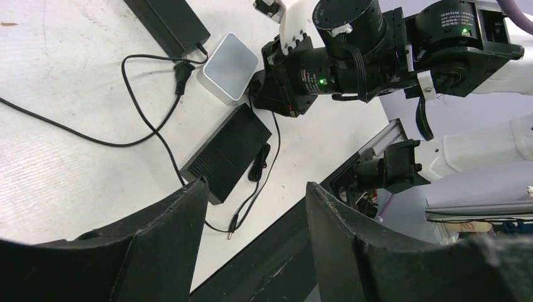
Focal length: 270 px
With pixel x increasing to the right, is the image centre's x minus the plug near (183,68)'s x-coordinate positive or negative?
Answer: positive
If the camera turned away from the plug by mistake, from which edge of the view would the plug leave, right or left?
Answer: left
